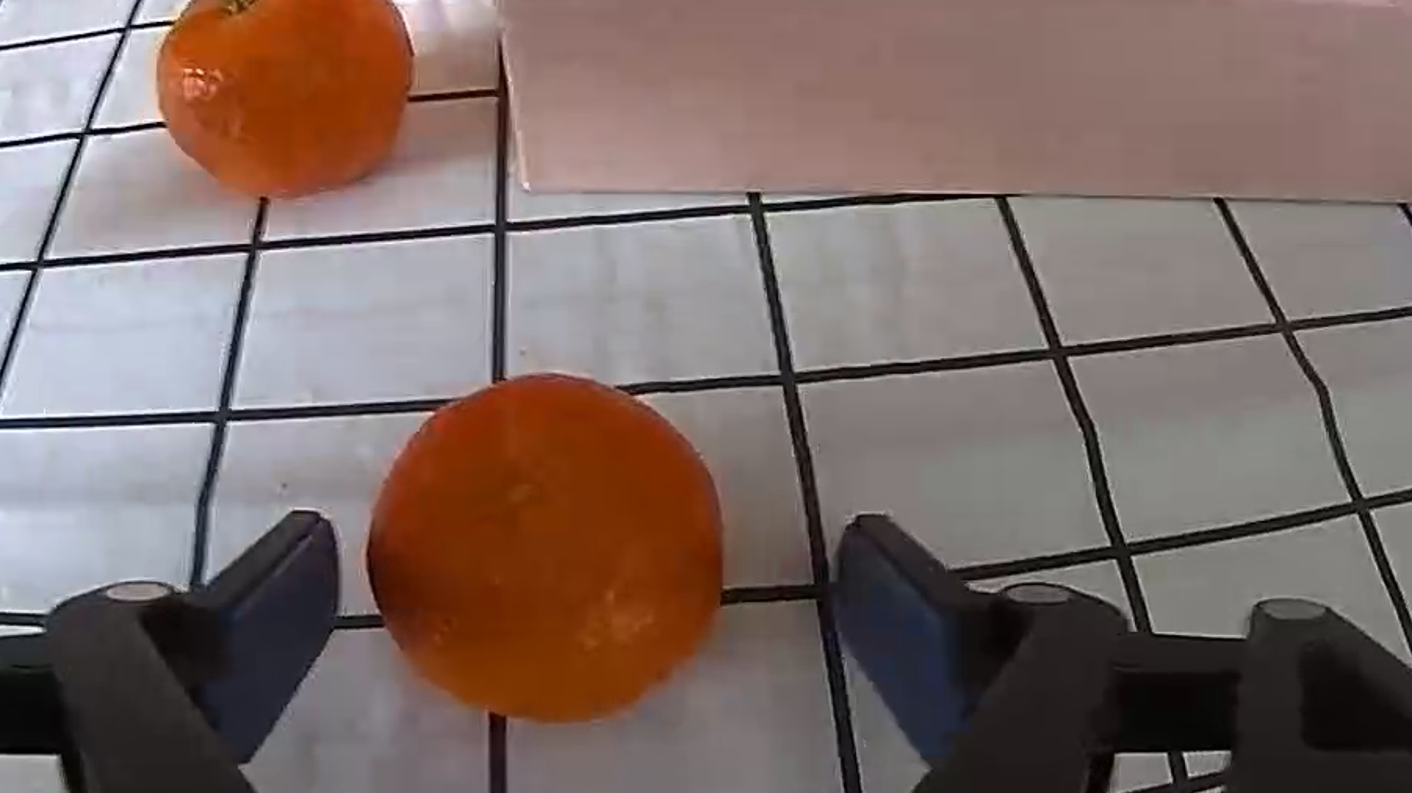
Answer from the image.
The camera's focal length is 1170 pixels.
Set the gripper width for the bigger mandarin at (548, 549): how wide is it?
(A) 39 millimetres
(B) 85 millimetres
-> A
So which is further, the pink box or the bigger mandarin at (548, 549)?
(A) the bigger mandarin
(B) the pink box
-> B
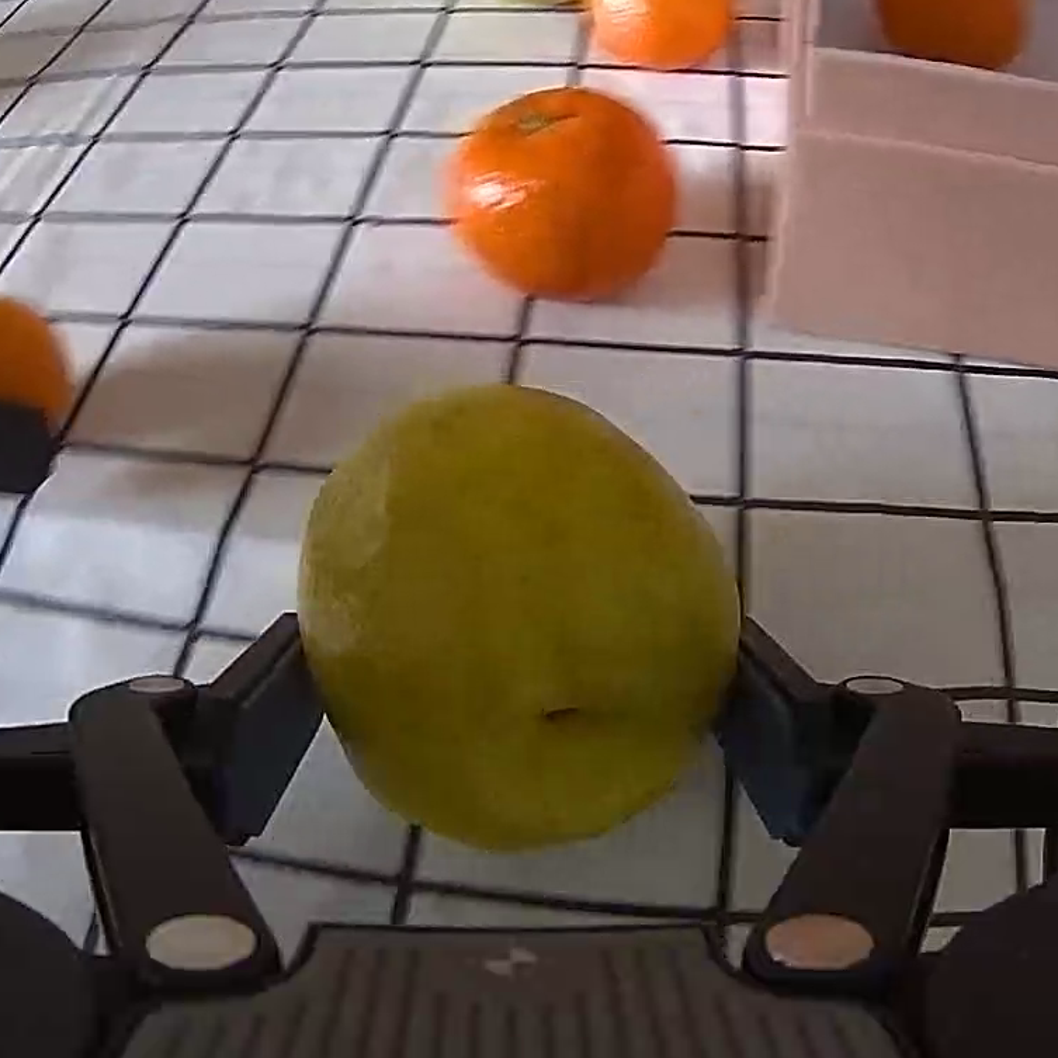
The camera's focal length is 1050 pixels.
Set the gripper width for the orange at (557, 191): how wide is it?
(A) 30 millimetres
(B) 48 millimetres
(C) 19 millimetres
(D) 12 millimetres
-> B
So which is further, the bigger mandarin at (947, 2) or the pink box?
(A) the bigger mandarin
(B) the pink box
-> A
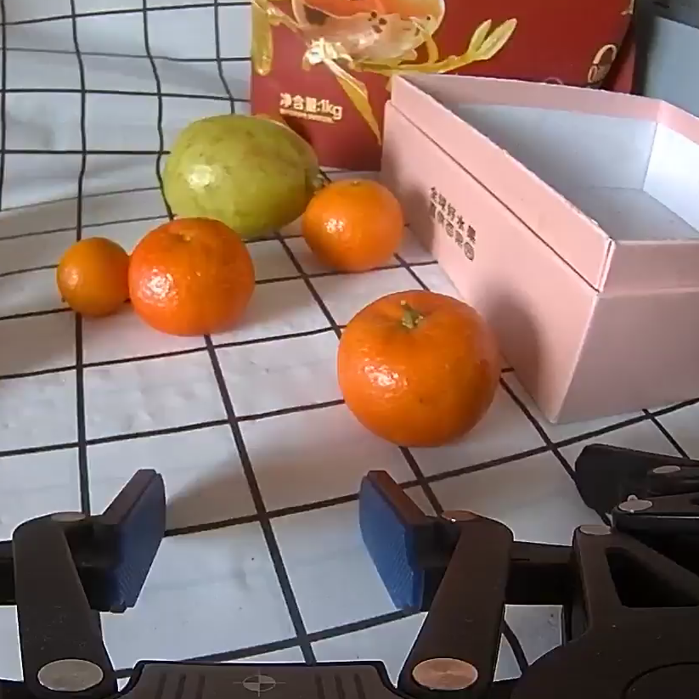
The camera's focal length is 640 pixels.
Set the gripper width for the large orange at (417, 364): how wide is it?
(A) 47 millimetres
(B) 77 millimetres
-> A
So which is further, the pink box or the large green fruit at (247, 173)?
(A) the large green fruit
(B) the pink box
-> A
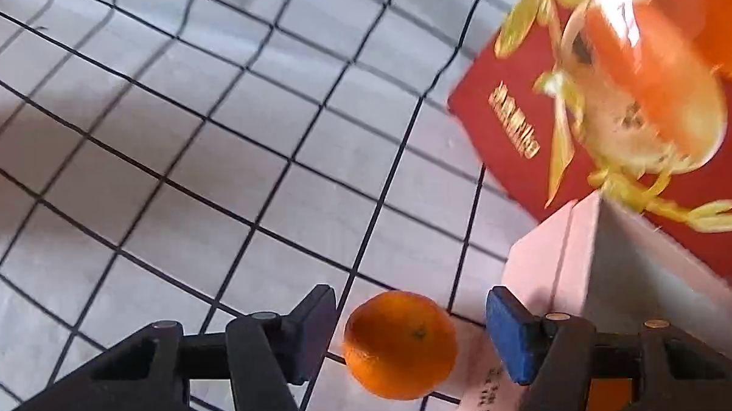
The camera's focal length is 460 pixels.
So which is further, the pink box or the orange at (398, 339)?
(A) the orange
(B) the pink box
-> B
